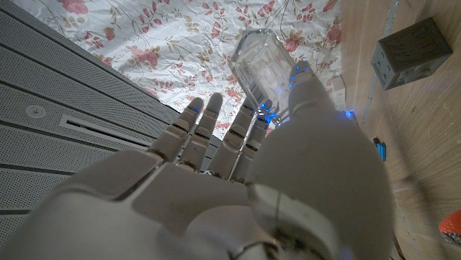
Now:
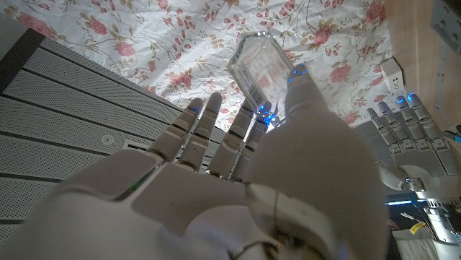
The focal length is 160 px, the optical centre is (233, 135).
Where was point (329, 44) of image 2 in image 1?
[296, 53]
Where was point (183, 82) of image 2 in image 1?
[147, 60]
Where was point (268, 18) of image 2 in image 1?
[246, 15]
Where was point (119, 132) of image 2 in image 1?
[54, 104]
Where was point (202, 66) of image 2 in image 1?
[172, 46]
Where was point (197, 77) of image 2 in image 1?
[165, 58]
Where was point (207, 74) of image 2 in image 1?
[176, 56]
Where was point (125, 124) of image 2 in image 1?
[64, 95]
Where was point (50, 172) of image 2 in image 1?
out of view
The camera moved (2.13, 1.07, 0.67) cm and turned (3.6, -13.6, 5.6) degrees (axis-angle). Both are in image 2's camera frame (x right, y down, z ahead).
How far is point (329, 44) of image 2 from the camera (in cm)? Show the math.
Same point in image 1: (296, 53)
Lens distortion: small, but non-square pixels can throw off triangulation
Depth by eye ~ 56.5 cm
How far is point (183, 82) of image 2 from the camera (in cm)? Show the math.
Same point in image 1: (147, 60)
Lens distortion: small, but non-square pixels can throw off triangulation
Depth by eye ~ 71.8 cm
